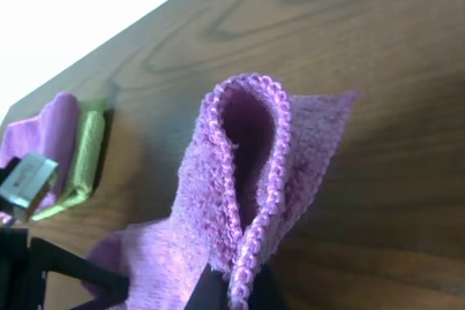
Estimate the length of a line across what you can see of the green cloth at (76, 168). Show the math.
Real span ≈ 14.2 cm
Opposite edges: (59, 211), (104, 102)
Span in the image = sqrt((104 - 59)^2 + (211 - 102)^2) = 118 px
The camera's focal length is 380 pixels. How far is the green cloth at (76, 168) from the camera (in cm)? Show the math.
Distance = focal length * real span / span in the image = 380 * 14.2 / 118 = 45.7 cm
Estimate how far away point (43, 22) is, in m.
0.601
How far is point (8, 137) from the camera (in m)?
0.489
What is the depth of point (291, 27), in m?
0.291
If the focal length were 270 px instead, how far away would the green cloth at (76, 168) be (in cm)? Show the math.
Distance = focal length * real span / span in the image = 270 * 14.2 / 118 = 32.5 cm
